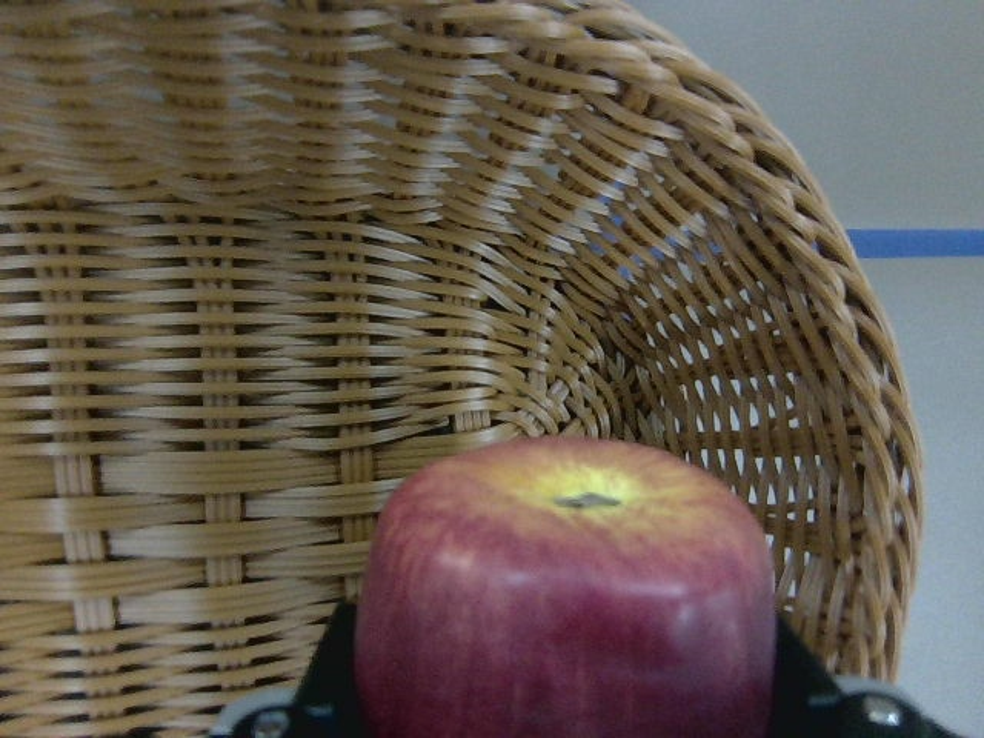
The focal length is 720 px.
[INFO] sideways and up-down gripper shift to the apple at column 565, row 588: 0.1 centimetres right; 2.0 centimetres up
